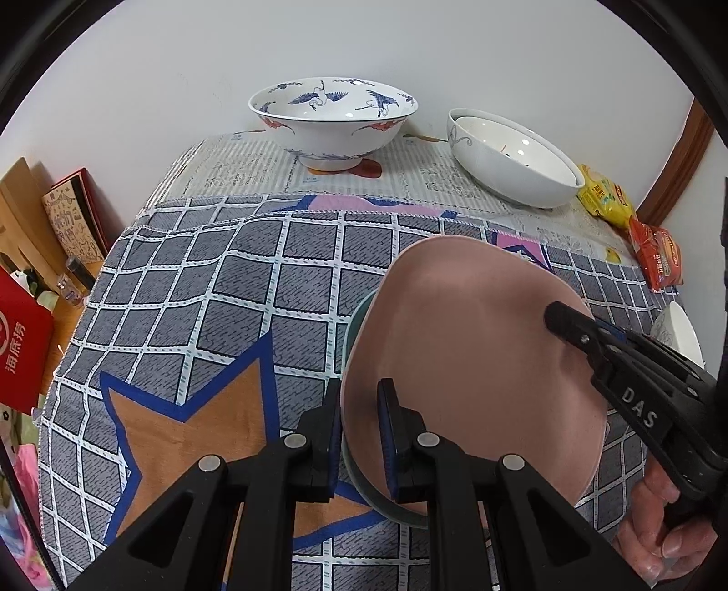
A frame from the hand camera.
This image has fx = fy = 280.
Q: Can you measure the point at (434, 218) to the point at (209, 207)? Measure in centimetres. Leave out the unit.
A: 21.2
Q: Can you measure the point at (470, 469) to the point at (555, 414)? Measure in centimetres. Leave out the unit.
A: 10.0
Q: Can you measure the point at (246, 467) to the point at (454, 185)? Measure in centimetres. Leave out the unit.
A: 32.6
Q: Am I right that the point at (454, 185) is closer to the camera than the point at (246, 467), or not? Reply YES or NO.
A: NO
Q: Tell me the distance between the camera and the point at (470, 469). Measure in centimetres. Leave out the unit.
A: 6.9
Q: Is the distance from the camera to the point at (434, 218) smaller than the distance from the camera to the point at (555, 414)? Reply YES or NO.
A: NO
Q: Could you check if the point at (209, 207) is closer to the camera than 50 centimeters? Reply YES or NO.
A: YES
